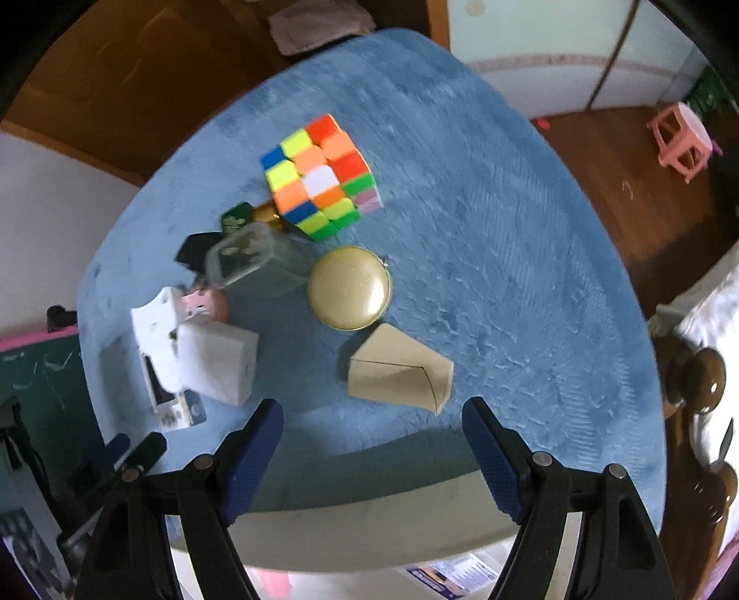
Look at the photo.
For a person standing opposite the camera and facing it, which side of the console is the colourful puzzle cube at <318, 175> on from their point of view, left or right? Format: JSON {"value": "left"}
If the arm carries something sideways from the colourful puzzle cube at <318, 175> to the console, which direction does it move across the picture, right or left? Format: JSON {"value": "left"}
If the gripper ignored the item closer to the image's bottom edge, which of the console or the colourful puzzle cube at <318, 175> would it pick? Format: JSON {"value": "the colourful puzzle cube"}
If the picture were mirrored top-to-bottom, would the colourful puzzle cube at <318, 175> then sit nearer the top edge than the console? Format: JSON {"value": "no"}
